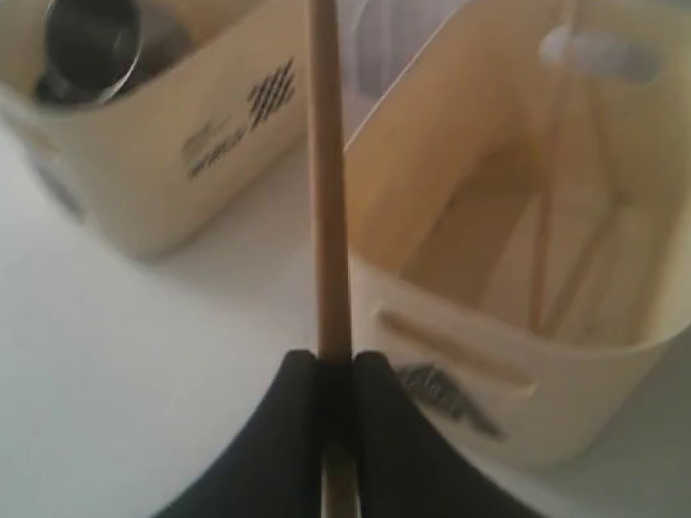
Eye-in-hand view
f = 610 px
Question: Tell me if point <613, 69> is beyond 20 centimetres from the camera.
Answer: yes

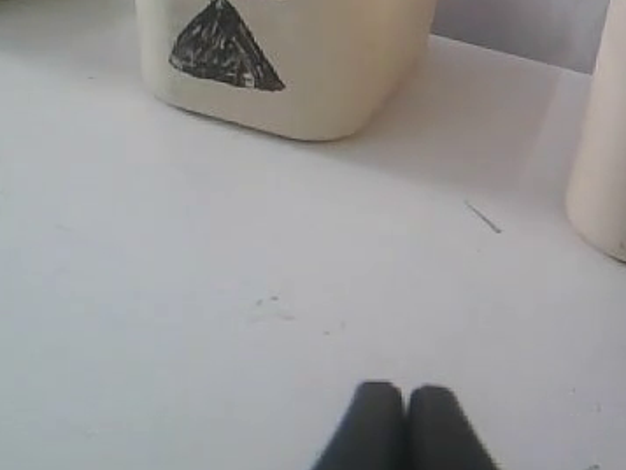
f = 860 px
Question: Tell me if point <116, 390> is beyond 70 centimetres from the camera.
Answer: no

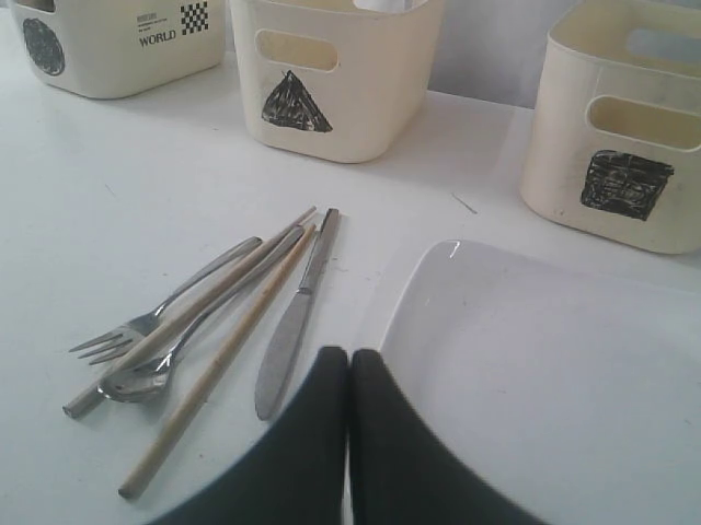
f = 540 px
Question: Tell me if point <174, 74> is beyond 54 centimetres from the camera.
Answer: yes

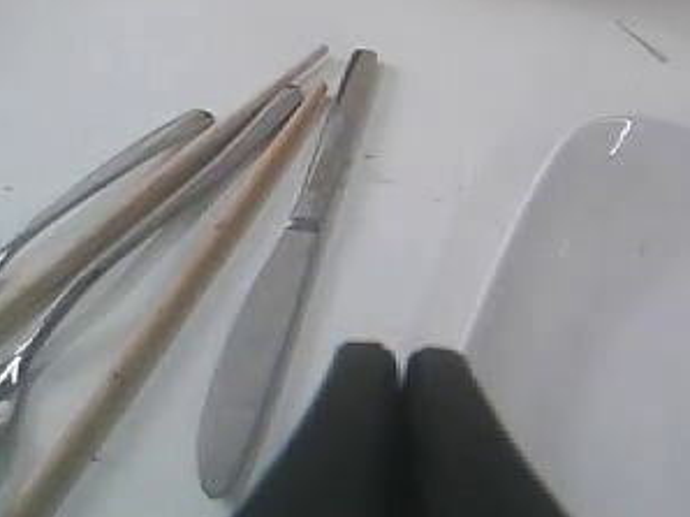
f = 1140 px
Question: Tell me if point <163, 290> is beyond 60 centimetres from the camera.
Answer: no

